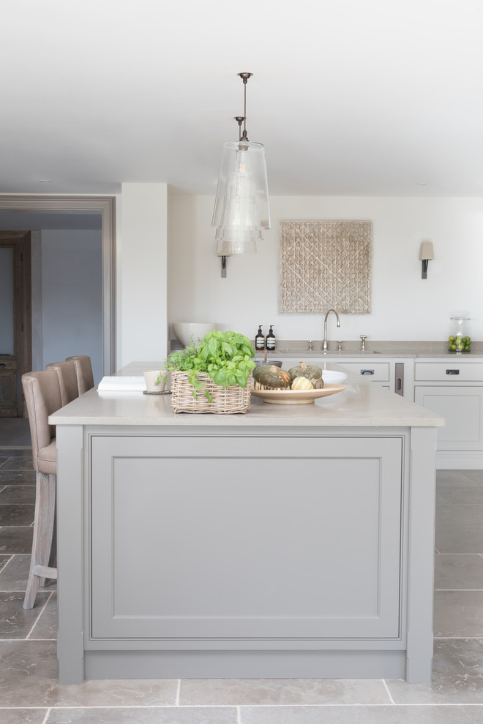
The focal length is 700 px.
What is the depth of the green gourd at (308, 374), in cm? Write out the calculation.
Edges: (288, 371), (322, 371)
Real size ≈ 13.2 cm
Apparent size = 322 − 288 = 34 px
Depth = focal length × real size ÷ apparent size = 700 × 13.2 ÷ 34 = 271.8 cm
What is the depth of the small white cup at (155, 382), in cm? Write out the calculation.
Edges: (143, 375), (167, 375)
Real size ≈ 9.9 cm
Apparent size = 167 − 143 = 24 px
Depth = focal length × real size ÷ apparent size = 700 × 9.9 ÷ 24 = 288.8 cm
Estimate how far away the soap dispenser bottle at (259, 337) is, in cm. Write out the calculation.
Edges: (260, 325), (260, 350)
Real size ≈ 22.0 cm
Apparent size = 350 − 325 = 25 px
Depth = focal length × real size ÷ apparent size = 700 × 22.0 ÷ 25 = 616.0 cm
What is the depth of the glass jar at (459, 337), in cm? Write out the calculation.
Edges: (459, 317), (459, 353)
Real size ≈ 31.9 cm
Apparent size = 353 − 317 = 36 px
Depth = focal length × real size ÷ apparent size = 700 × 31.9 ÷ 36 = 620.3 cm
